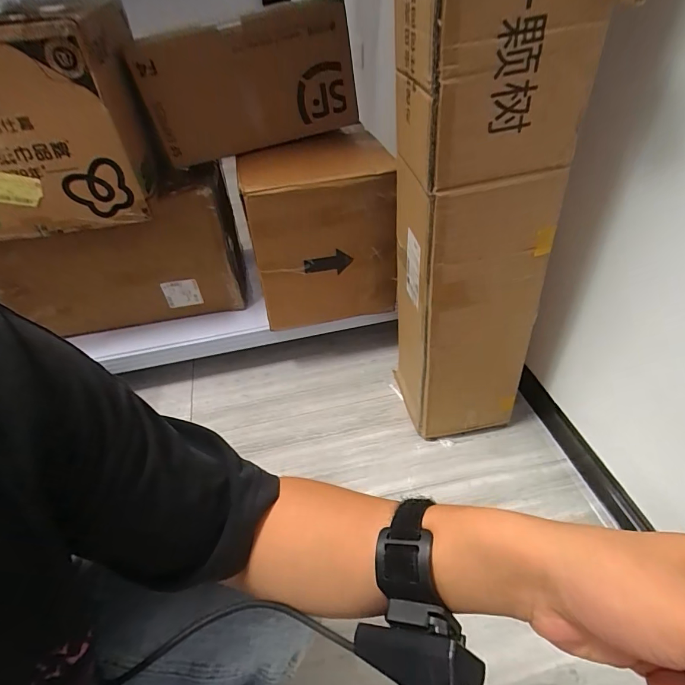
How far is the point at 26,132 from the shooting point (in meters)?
0.620

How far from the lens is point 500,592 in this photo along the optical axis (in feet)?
0.670

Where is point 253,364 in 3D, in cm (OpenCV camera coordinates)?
(-23.9, 6.0, 108.5)

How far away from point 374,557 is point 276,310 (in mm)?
728

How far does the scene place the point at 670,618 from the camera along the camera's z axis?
0.493 feet

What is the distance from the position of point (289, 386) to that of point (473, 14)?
0.795 metres

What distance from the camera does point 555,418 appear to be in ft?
2.870

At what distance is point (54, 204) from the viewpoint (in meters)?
0.692

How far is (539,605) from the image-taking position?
19.1 cm

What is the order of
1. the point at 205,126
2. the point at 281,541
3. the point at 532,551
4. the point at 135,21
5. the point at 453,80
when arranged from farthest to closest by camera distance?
the point at 205,126, the point at 135,21, the point at 453,80, the point at 281,541, the point at 532,551

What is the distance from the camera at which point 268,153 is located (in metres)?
0.819

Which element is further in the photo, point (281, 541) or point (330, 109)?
point (330, 109)

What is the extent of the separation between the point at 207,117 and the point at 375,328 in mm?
693

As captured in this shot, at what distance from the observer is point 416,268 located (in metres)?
0.670

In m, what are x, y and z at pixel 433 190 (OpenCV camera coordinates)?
(0.117, -0.195, 0.521)

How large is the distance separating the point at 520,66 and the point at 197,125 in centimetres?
87.3

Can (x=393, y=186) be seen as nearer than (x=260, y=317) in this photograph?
Yes

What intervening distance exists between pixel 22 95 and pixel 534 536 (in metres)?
0.821

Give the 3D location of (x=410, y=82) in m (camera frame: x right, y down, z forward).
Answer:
(0.092, -0.351, 0.546)

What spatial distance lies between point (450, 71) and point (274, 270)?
498mm

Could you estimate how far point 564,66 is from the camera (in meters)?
0.456

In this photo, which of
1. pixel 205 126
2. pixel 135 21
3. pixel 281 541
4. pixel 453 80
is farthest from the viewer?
pixel 205 126

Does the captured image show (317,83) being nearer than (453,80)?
No
